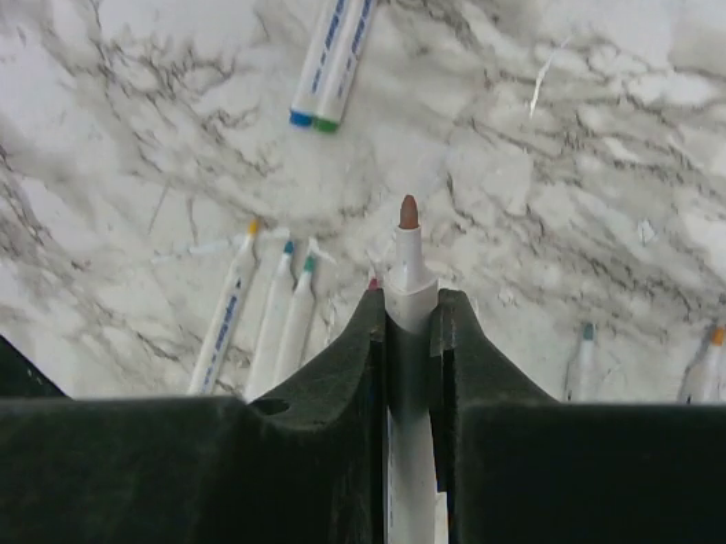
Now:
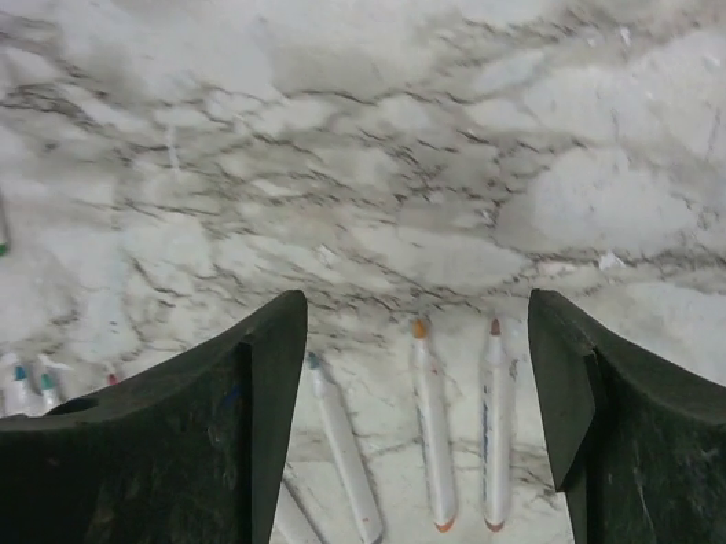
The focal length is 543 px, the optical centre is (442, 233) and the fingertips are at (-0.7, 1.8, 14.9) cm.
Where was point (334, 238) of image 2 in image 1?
[662, 217]
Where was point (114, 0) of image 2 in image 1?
out of view
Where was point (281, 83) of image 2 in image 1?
[675, 55]
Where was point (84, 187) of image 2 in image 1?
[436, 95]
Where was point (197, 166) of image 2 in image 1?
[555, 108]
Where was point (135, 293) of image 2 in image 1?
[434, 208]
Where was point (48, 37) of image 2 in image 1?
out of view
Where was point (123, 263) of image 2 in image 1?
[436, 176]
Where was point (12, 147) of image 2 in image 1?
[390, 41]
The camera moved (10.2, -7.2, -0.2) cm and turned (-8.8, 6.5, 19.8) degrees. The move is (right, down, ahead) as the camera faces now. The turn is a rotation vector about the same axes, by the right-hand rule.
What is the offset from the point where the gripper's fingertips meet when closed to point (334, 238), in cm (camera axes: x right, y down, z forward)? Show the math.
Same point in image 1: (662, 217)
Lens distortion: small
Corrected for the turn = (662, 217) rotated by (8.8, -6.5, -19.8) degrees = (567, 73)
Disparity in x = 567 - 334 = 233 px
Pixels from centre = 567 - 442 = 125 px
Depth = (focal length · move right - pixels from centre · move ahead) / disparity = (543 · 10.2 - 125 · (-0.2)) / 233 = (5538.6 - (-25)) / 233 = 5563.6 / 233 = 23.9 cm
Right of the camera = (x - centre x) · depth / focal length = (334 - 442) · 23.9 / 543 = -4.8 cm
Down from the camera = (y - centre y) · depth / focal length = (238 - 233) · 23.9 / 543 = 0.2 cm
From the fingertips = (right, down, depth) - fingertips = (-4.8, 0.2, 23.9) - (-0.7, 1.8, 14.9) = (-4.1, -1.6, 9.0) cm
Would closing now pinch that exact spot? no
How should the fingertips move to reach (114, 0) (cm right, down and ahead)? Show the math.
Same point in image 1: out of view, so can't triangulate
Depth ≈ 21.7 cm
Right of the camera ≈ -13.3 cm
Down from the camera ≈ -9.4 cm
From the fingertips = (right, down, depth) - fingertips = (-13.3, -9.4, 21.7) - (-0.7, 1.8, 14.9) = (-12.6, -11.2, 6.8) cm
Would closing now pinch that exact spot? no
